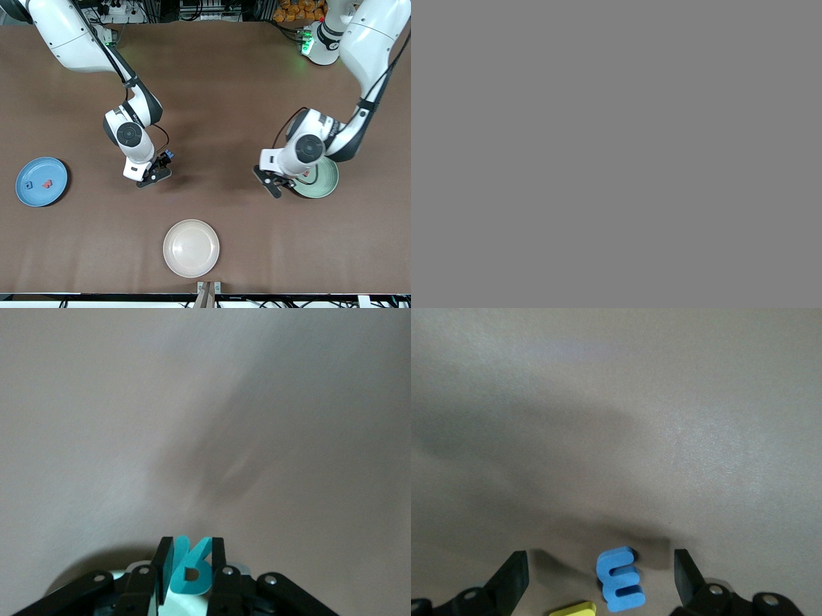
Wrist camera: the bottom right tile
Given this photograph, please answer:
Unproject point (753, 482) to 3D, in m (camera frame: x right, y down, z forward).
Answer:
(0.084, 0.012, 0.152)

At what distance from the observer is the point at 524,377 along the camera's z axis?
14.4cm

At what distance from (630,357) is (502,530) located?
0.13m

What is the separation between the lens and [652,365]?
5.69 inches

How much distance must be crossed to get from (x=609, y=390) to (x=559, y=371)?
31 mm

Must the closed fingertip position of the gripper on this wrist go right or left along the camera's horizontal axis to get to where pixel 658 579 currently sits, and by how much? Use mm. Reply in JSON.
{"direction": "right", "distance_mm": 36}

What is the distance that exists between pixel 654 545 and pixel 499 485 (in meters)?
0.10

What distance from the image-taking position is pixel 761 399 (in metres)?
0.15

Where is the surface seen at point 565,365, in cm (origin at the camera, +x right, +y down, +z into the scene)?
(-3.0, -5.7, 14.4)

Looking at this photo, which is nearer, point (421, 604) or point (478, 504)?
point (421, 604)

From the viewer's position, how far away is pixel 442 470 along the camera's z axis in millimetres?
149

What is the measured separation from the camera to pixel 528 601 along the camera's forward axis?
0.518ft

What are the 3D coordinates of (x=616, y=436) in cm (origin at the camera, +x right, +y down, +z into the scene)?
(-0.1, -1.6, 14.8)

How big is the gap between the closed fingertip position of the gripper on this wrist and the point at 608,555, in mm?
16

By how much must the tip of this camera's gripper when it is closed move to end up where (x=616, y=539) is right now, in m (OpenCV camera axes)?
(0.010, -0.012, -0.009)

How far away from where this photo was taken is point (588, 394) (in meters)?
0.15

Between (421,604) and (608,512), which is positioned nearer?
(421,604)

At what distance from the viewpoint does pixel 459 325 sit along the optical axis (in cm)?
14.1

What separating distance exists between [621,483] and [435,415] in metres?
0.12

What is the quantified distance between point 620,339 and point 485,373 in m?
0.08

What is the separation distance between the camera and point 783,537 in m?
0.16

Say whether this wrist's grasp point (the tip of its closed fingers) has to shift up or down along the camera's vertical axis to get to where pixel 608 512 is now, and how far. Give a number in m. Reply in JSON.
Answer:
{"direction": "up", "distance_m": 0.029}

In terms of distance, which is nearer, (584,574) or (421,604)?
(421,604)

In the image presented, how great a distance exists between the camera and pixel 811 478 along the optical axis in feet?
0.50

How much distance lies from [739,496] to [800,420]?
58mm
